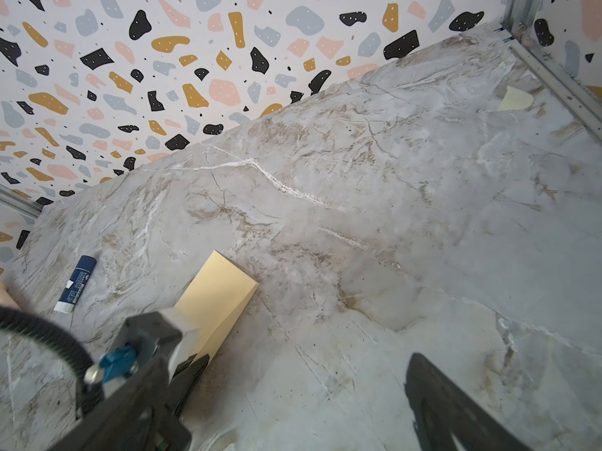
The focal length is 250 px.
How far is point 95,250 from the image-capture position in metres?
0.503

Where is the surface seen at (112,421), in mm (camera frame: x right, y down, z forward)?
(-49, 47, 64)

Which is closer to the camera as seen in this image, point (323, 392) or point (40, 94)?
point (323, 392)

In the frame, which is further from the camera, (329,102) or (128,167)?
(128,167)

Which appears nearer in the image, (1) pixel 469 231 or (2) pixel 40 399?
(1) pixel 469 231

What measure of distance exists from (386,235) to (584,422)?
0.624ft

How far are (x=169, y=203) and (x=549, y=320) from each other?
1.788ft

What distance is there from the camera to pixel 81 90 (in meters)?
0.473

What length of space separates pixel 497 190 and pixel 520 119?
0.099 meters

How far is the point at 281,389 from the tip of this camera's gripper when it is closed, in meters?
0.201

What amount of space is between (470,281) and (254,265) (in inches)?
9.62

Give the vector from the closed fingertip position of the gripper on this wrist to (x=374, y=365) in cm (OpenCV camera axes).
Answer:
(7.5, 7.4, 15.1)

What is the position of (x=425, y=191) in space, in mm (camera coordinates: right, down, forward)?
(148, -38, 311)

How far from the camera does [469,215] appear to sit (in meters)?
0.281

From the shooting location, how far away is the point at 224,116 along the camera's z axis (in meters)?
0.539

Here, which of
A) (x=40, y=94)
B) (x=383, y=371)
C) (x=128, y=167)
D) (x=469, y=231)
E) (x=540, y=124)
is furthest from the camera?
(x=128, y=167)

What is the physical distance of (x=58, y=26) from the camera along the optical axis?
15.36 inches

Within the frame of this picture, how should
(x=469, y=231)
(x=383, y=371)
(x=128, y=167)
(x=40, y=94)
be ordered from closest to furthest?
(x=383, y=371) → (x=469, y=231) → (x=40, y=94) → (x=128, y=167)

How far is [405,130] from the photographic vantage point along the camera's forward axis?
0.365 metres

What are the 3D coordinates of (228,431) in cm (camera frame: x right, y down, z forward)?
(-7.6, 20.0, 26.2)

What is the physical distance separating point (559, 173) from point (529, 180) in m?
0.025

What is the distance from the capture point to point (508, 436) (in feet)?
0.208

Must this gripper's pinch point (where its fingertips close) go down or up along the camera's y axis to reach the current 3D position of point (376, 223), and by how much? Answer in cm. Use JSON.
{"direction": "up", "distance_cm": 5.2}

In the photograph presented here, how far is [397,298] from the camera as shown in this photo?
0.875ft

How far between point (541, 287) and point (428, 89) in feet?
0.936

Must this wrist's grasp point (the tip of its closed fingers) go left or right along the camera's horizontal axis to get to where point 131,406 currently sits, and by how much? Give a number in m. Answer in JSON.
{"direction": "left", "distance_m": 0.042}

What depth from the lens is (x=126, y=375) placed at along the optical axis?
0.173 meters
